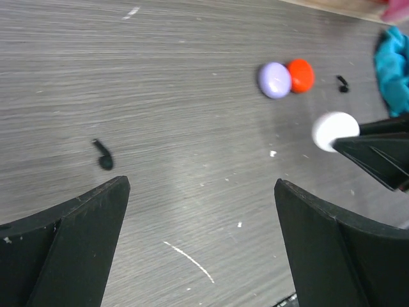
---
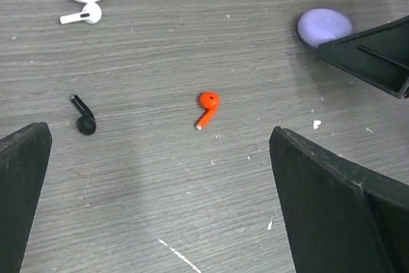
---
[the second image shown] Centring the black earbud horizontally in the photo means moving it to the right.
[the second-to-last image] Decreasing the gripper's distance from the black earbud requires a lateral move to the left.
